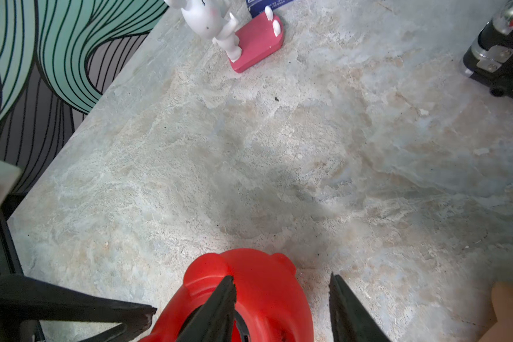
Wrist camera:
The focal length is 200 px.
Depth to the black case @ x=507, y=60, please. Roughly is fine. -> 0.14 m.
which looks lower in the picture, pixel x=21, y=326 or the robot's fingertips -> Pixel x=21, y=326.
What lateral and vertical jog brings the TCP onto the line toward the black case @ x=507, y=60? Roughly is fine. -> Right: 0.17 m, up: 0.09 m.
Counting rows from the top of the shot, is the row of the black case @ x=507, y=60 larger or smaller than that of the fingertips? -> Smaller.
